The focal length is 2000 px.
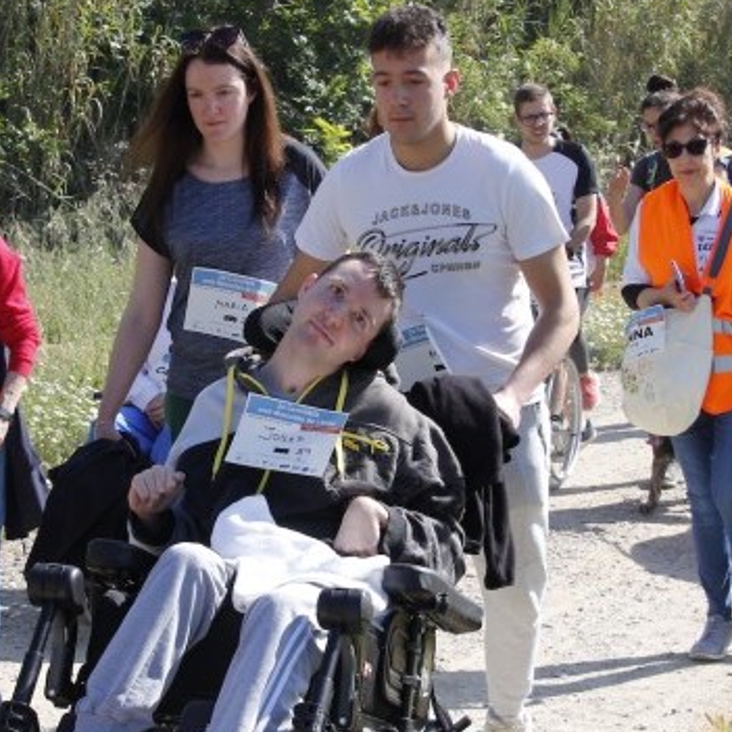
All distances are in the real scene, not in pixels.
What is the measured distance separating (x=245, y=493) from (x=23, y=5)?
454 inches

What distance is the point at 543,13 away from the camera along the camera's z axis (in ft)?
73.0

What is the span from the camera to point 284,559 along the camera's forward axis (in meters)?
4.63

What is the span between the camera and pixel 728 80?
23.3 meters

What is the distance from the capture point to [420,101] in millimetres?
5194

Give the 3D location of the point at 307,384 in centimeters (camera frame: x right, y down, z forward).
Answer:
(-14, 5, 496)

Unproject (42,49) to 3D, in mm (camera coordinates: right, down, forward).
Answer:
(-2530, -2482, 15643)

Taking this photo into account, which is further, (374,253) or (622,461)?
(622,461)

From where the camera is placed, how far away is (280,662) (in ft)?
14.0

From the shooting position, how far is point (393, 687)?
15.0ft

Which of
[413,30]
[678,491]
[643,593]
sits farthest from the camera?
[678,491]

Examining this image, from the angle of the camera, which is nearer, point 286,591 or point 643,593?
point 286,591

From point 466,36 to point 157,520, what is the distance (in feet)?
49.2

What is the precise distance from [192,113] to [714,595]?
9.16 feet

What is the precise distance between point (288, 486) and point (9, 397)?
6.86 feet

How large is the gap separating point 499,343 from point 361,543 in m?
0.96

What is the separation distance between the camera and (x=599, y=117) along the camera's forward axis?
20.8 m

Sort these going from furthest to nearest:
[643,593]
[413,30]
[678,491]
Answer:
[678,491] → [643,593] → [413,30]

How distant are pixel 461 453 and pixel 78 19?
11472 mm

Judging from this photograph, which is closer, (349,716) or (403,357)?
(349,716)

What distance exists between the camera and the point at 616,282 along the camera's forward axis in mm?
16822

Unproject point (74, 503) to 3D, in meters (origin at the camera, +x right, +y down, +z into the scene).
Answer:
(-0.82, 0.39, 5.63)

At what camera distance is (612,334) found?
14124 mm
